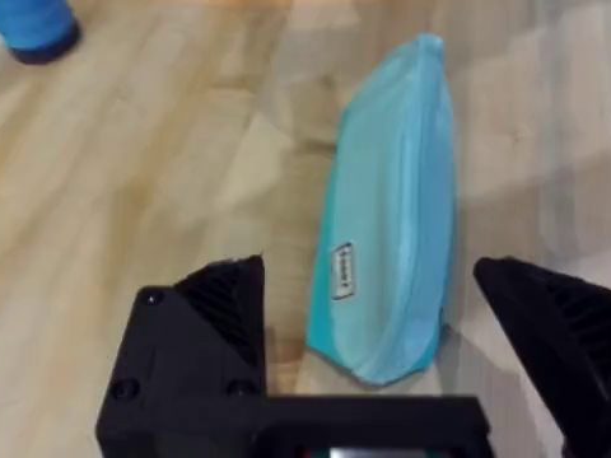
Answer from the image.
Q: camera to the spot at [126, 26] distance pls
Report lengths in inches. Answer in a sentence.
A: The spot at [126, 26] lies at roughly 18.5 in from the camera.
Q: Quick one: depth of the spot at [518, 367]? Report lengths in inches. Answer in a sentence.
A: The z-distance from the camera to the spot at [518, 367] is 11.3 in.
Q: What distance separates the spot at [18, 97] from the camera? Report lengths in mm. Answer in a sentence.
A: In this image, the depth of the spot at [18, 97] is roughly 422 mm.
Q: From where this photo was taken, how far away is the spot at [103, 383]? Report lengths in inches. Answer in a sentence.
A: From the viewpoint of this photo, the spot at [103, 383] is 11.4 in away.
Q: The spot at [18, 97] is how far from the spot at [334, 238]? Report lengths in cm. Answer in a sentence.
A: The spot at [334, 238] and the spot at [18, 97] are 34.5 cm apart.
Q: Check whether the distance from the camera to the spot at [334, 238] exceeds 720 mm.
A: No
